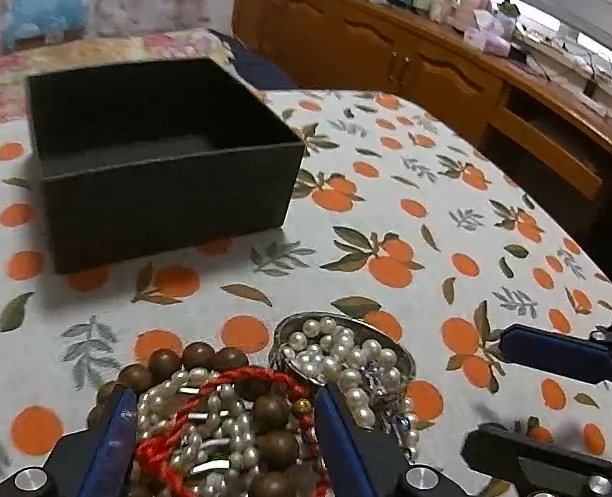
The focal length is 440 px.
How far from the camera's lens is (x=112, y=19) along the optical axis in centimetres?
173.3

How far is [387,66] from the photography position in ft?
4.944

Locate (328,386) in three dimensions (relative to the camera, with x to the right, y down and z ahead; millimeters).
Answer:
(7, 38, 117)

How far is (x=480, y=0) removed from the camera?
1358mm

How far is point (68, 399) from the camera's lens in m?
0.145

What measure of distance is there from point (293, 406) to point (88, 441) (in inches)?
3.15

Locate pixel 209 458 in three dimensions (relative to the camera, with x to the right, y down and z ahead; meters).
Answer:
(-0.030, 0.068, 0.129)

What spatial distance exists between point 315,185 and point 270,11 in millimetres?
1963

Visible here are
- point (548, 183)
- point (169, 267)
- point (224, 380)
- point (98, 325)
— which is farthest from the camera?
point (548, 183)

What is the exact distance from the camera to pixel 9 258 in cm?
18.5

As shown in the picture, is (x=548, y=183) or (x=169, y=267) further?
(x=548, y=183)

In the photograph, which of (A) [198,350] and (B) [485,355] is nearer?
(A) [198,350]

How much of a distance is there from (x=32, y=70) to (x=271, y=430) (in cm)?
127.8

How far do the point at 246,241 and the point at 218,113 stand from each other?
0.102 meters

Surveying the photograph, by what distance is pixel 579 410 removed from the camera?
21.3cm

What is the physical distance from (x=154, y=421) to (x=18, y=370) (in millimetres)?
68

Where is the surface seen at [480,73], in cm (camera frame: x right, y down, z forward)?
(56.7, -55.0, 123.9)

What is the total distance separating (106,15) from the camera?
1.704 metres

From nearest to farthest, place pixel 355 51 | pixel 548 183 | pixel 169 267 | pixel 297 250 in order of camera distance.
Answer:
pixel 169 267 → pixel 297 250 → pixel 548 183 → pixel 355 51

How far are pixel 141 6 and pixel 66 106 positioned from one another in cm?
195.9

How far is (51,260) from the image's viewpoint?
0.191 metres

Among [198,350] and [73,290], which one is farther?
[73,290]

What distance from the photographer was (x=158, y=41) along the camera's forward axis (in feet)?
4.204
